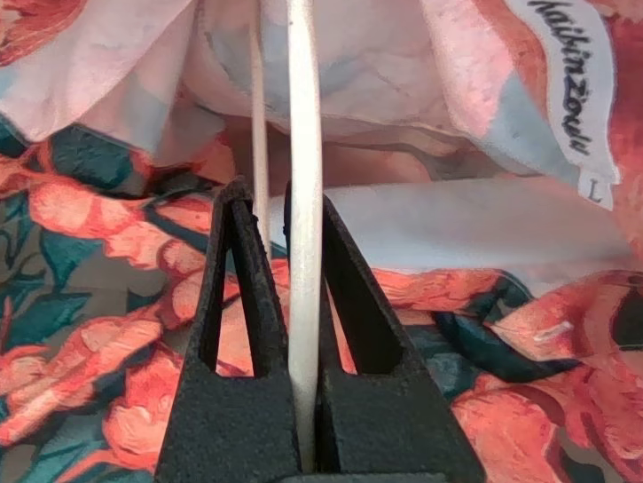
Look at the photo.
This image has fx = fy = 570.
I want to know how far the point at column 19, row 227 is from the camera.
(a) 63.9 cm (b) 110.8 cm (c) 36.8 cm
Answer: c
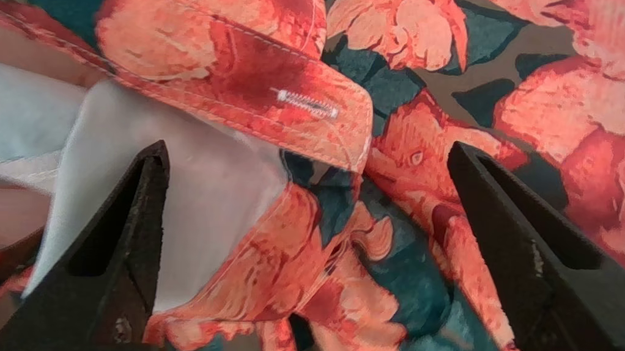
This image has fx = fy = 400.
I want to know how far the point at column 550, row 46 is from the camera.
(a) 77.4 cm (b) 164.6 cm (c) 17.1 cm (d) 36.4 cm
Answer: c
